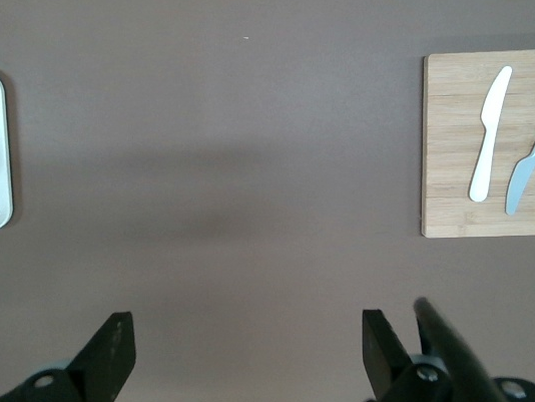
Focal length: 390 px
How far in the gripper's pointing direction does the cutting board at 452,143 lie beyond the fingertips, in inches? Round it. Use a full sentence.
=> The cutting board at 452,143 lies ahead of the gripper tips, along the gripper axis, by 14 in.
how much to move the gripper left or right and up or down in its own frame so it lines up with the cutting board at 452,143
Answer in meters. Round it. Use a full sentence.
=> Aligning the claw with the cutting board at 452,143 in the gripper frame takes 0.25 m right and 0.06 m up.
